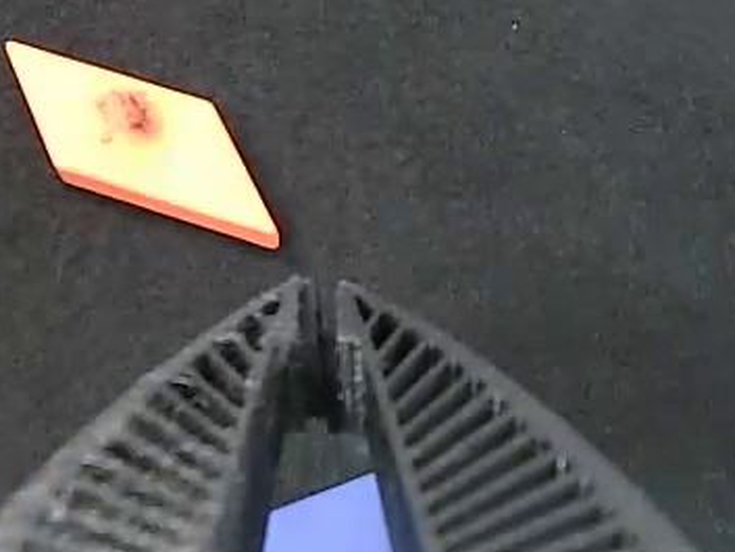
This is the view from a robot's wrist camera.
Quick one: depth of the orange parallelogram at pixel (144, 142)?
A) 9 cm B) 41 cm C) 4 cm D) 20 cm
D) 20 cm
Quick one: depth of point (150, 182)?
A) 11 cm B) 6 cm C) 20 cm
C) 20 cm
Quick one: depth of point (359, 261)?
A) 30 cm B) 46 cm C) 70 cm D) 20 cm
D) 20 cm
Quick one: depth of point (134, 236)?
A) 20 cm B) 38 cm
A) 20 cm
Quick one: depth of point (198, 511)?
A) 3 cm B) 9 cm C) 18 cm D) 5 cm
B) 9 cm
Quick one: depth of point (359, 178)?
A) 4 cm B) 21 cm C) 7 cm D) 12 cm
B) 21 cm
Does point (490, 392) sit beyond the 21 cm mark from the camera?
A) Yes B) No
B) No
